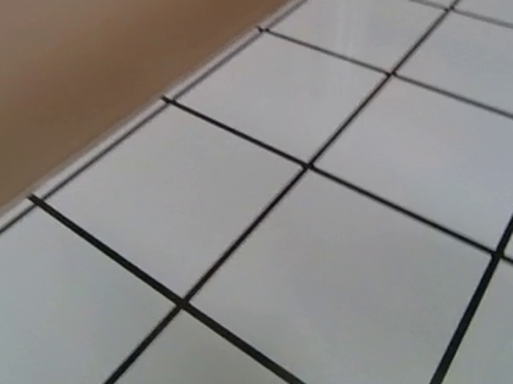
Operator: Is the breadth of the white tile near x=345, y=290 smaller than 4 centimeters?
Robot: nope
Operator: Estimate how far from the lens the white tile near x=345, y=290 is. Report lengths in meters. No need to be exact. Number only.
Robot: 0.24
